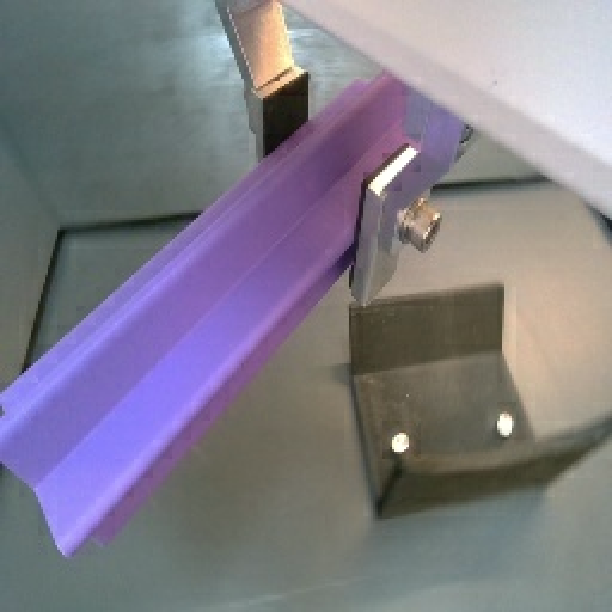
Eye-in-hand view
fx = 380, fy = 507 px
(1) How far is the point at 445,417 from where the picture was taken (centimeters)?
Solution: 26.6
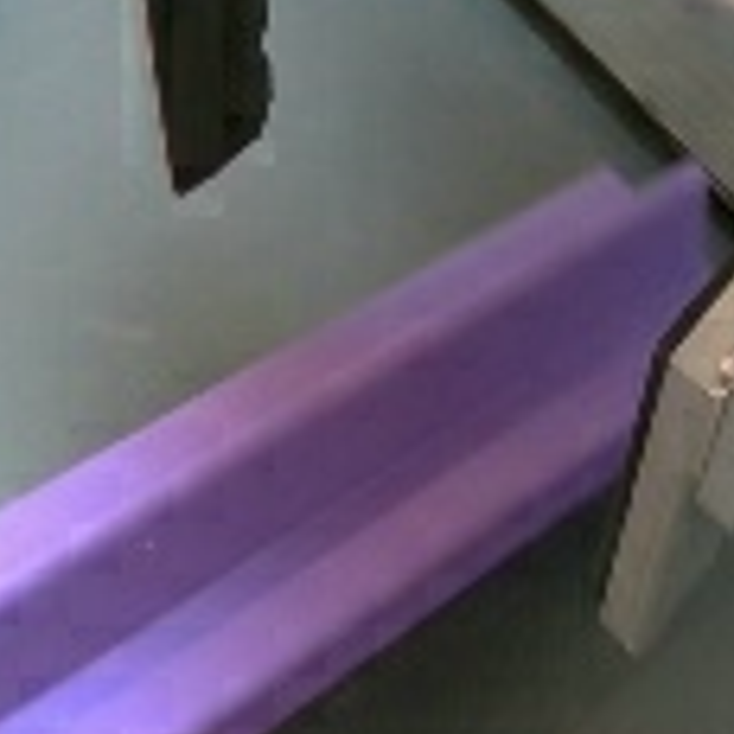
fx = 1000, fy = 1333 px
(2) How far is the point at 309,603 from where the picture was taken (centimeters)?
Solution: 14.8
